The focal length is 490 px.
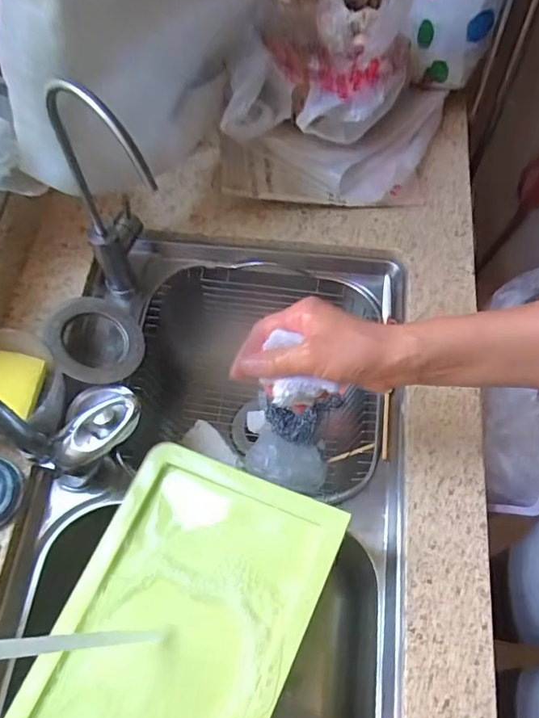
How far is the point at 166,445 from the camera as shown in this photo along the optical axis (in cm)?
51.0

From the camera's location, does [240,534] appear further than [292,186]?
No

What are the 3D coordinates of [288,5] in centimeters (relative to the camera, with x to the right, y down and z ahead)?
(3.0, -41.9, 71.8)

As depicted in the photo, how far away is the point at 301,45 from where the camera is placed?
70.7 cm

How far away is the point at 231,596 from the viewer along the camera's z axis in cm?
42.2

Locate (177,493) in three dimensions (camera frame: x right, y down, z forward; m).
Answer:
(-0.093, 0.142, 0.488)

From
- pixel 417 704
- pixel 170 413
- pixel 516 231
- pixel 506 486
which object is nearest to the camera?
pixel 417 704

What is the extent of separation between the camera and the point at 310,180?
0.74m

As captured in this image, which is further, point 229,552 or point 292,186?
point 292,186

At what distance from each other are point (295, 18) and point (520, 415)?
56.4cm

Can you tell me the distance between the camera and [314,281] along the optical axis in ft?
2.41

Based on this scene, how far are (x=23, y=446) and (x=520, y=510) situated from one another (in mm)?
567

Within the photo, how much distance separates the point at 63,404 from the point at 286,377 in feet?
1.00

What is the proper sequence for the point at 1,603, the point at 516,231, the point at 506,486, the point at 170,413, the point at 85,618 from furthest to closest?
1. the point at 516,231
2. the point at 170,413
3. the point at 506,486
4. the point at 1,603
5. the point at 85,618

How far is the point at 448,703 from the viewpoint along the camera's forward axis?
391 mm

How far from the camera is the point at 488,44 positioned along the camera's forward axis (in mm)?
791

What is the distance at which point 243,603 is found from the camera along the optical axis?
0.42m

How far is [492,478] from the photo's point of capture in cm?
56.9

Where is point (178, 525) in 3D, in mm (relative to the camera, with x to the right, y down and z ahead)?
(-91, 169, 471)

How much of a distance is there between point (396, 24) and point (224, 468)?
2.039ft

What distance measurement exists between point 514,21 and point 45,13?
0.63 m

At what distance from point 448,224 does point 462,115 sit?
0.27 metres

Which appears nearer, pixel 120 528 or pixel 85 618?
pixel 85 618
